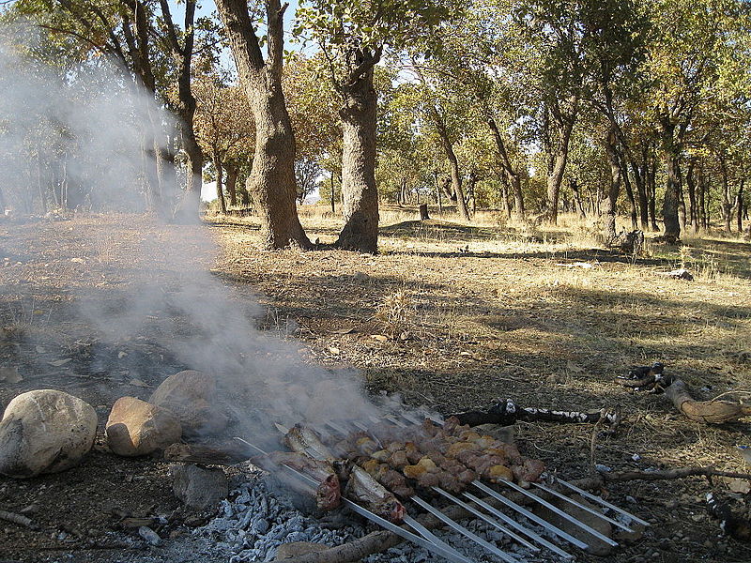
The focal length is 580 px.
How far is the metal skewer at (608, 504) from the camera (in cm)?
230.1
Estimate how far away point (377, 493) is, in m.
2.197
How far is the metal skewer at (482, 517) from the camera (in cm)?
216.0
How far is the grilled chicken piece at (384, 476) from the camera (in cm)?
231.4
